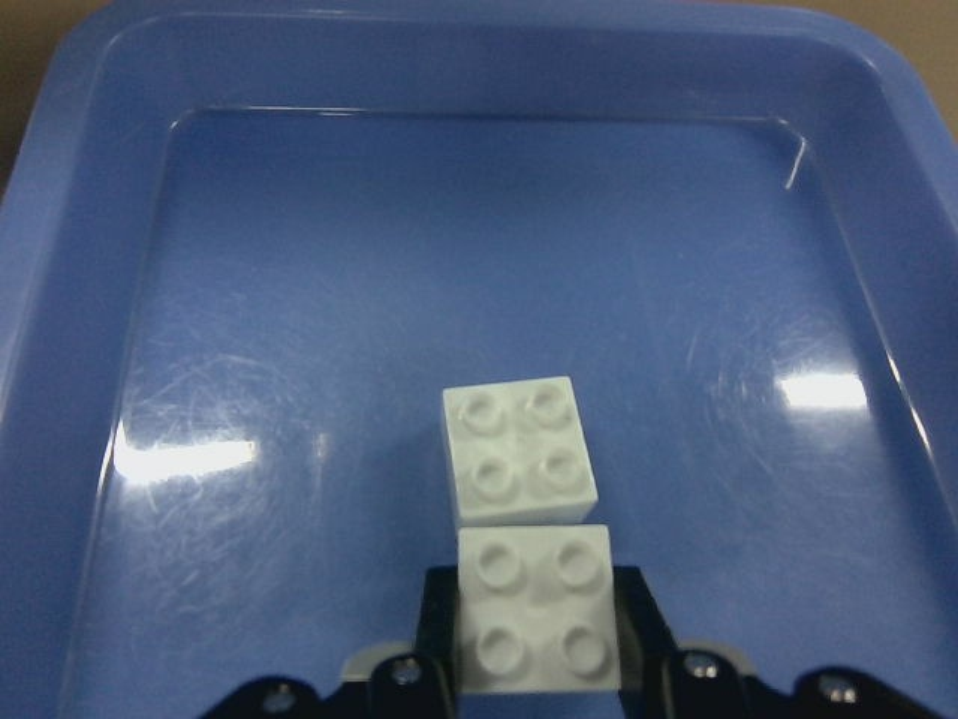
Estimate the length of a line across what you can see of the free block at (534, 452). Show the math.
Physical size ≈ 3.2 cm
Edge pixels: (450, 461), (586, 447)
Size in pixels = √((586 − 450)² + (461 − 447)²) = 137 px
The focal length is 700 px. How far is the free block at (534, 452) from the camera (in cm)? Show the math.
Distance = focal length × physical size / size in pixels = 700 × 3.2 / 137 = 16.4 cm
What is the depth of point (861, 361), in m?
0.206
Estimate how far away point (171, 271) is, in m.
0.201
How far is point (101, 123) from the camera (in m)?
0.195
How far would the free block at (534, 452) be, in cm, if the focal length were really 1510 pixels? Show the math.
Distance = focal length × physical size / size in pixels = 1510 × 3.2 / 137 = 35.3 cm
